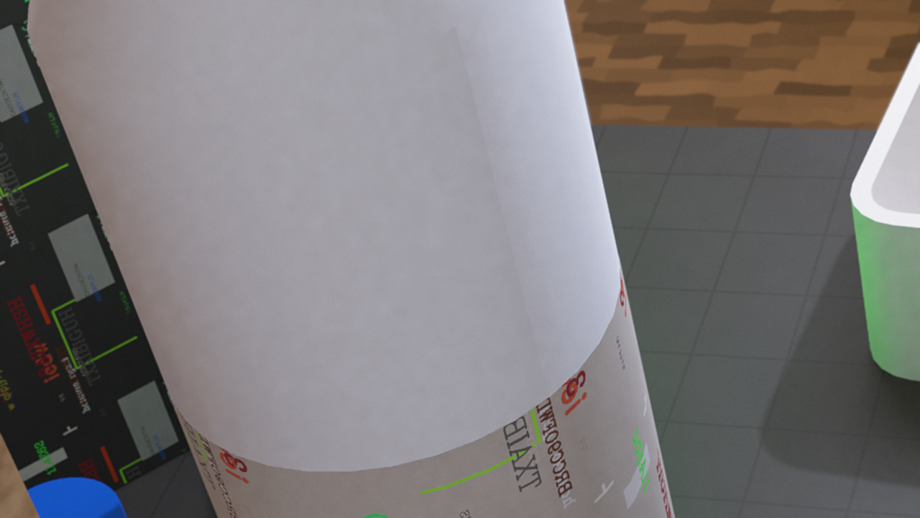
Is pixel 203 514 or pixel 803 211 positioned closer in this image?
pixel 203 514

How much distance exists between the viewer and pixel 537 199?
36.0 centimetres

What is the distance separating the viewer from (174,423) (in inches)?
24.43

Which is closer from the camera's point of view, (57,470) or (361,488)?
(361,488)

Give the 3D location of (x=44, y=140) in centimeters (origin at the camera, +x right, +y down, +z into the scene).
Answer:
(-10.6, -3.0, 55.7)

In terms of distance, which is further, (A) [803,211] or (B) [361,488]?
(A) [803,211]

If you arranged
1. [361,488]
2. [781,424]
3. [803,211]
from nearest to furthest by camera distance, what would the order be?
[361,488] < [781,424] < [803,211]

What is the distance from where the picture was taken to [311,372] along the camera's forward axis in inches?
14.22

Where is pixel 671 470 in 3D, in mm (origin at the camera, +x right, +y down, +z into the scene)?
(56, 56, 580)

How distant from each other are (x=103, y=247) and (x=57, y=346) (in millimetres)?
31

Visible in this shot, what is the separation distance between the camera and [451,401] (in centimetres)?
36.8

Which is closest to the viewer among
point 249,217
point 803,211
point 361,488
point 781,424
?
point 249,217

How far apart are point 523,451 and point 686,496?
0.653 ft

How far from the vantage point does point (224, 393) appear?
373 mm

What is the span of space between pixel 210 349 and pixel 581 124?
74 mm

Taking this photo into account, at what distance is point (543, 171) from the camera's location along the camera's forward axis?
36.0 cm

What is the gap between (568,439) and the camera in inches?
15.23

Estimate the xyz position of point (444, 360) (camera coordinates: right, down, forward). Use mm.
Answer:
(-3, 17, 362)

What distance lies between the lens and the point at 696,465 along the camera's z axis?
0.580m

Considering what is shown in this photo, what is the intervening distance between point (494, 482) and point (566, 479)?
16mm

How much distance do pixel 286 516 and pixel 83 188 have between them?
0.669 feet

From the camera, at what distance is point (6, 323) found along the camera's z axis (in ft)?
1.892

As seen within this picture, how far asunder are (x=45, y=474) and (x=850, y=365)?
0.738 ft
